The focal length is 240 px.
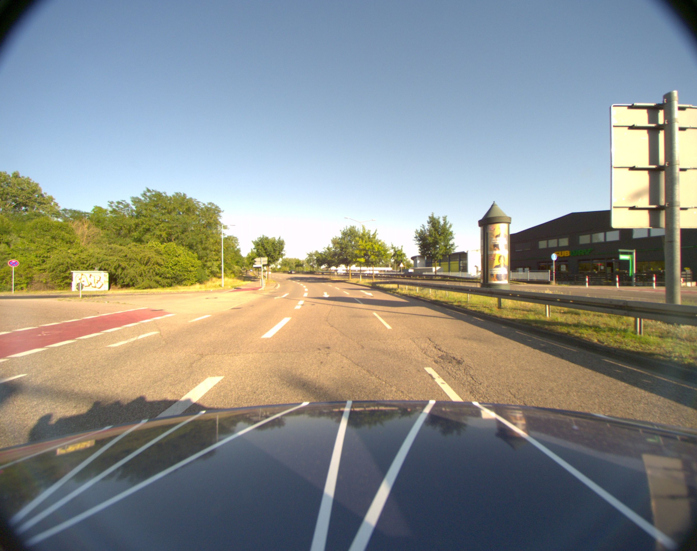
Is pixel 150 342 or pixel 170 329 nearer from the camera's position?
pixel 150 342

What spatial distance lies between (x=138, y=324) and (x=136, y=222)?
39409mm

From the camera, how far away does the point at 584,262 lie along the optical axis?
28.5 metres

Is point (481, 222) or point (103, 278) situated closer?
point (481, 222)

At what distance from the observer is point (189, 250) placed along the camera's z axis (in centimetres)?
3637

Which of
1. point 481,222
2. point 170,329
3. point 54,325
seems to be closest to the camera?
point 170,329

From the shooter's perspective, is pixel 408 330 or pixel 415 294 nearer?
pixel 408 330

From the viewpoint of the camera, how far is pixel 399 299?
1481 centimetres

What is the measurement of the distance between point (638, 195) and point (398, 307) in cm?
822

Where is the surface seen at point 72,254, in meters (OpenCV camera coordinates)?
(-31.60, -2.74, 27.89)

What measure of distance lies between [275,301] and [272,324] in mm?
7587

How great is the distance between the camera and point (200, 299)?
17813mm

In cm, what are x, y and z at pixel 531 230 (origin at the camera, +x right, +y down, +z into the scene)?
(2514, -663, 3394)

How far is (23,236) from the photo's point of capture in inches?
1107

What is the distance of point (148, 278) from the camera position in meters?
28.3

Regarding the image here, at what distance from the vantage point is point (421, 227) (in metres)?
38.8

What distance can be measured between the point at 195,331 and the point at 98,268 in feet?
94.5

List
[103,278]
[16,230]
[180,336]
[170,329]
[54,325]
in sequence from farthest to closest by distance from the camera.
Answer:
[16,230] → [103,278] → [54,325] → [170,329] → [180,336]

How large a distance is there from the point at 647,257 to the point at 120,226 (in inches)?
2598

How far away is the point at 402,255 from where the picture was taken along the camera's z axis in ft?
159

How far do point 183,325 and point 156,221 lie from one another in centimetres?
3737

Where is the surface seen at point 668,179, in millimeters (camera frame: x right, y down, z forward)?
(7526, -2319, 5787)

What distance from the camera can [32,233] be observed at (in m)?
28.8
